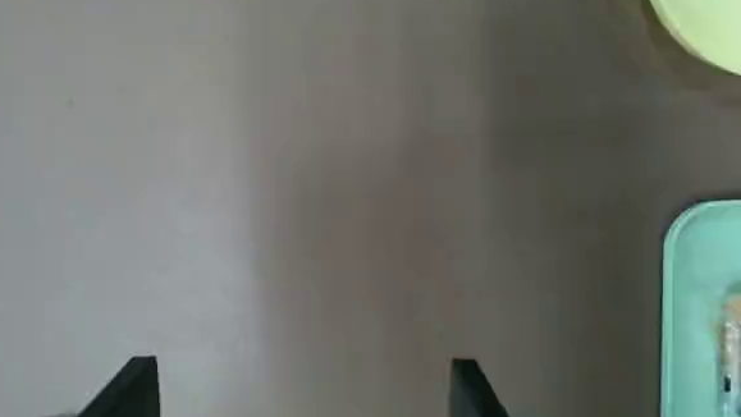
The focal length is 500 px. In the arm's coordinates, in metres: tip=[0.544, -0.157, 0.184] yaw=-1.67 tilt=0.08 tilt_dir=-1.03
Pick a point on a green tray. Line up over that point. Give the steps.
Green tray: pixel (703, 243)
Going straight down, the gripper lands at: (308, 257)
Error right in the image ≈ 0.283 m
Error up in the image ≈ 0.006 m
Image right, in the arm's axes = (cos(yaw), sin(yaw)) = (cos(-1.67), sin(-1.67)) = (-0.099, -0.995)
Image up, in the arm's axes = (-sin(yaw), cos(yaw)) = (0.995, -0.099)
Move = error right · image right + error up · image up = 0.283 · (-0.099, -0.995) + 0.006 · (0.995, -0.099) = (-0.022, -0.282) m
Goal = tip + move = (0.544, -0.157) + (-0.022, -0.282) = (0.522, -0.439) m
Length of the move = √((-0.022)² + (-0.282)²) = 0.283 m
Lined up to begin with (within 0.02 m)? 0.283 ≥ 0.02, so no
